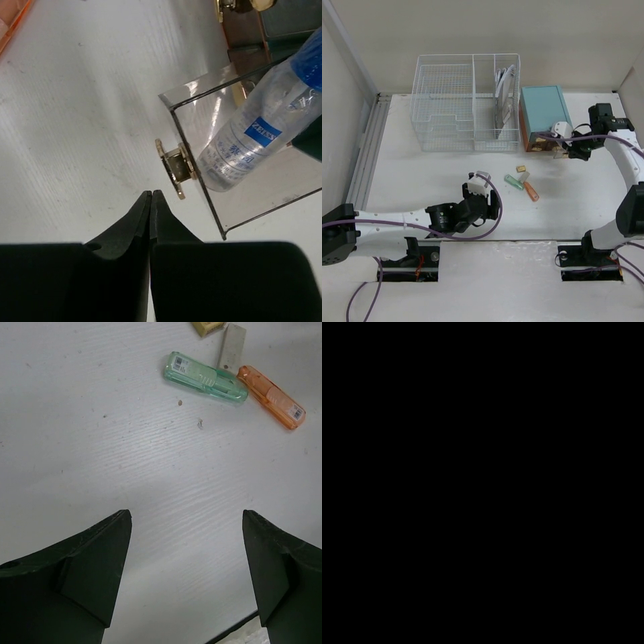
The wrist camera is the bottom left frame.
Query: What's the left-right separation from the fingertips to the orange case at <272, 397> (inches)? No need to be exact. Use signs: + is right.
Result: 3
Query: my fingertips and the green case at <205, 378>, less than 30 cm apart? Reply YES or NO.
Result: YES
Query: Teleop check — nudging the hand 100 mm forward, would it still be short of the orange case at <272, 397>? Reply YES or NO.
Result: YES
